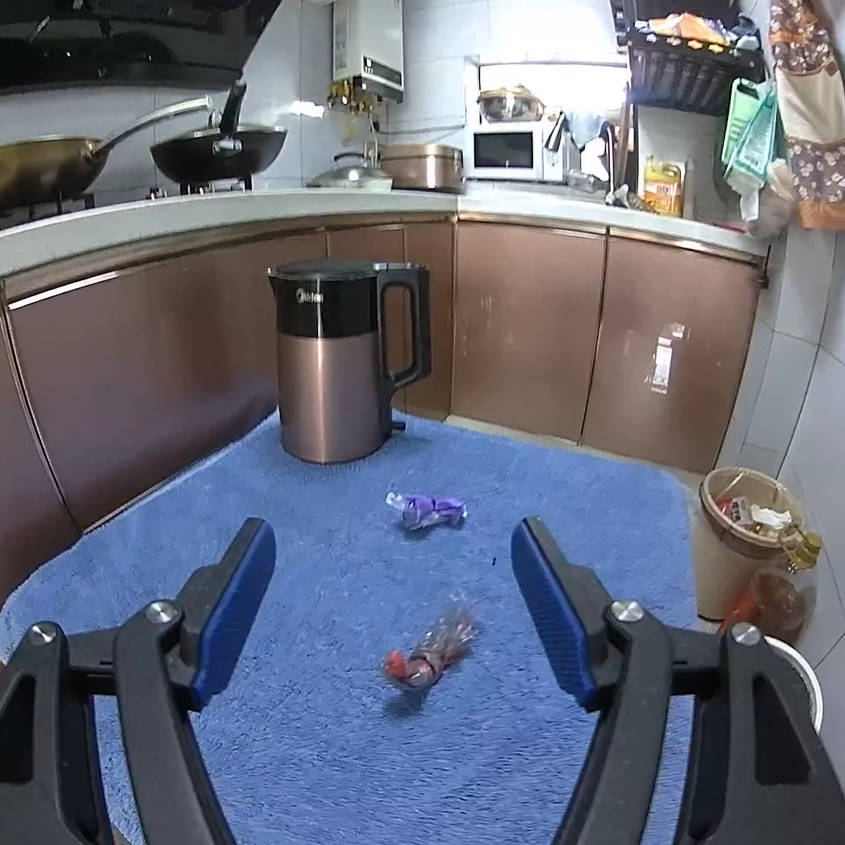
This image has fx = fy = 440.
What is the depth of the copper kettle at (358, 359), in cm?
55.1
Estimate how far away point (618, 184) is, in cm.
130.8
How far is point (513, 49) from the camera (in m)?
1.32
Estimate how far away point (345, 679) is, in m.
0.28
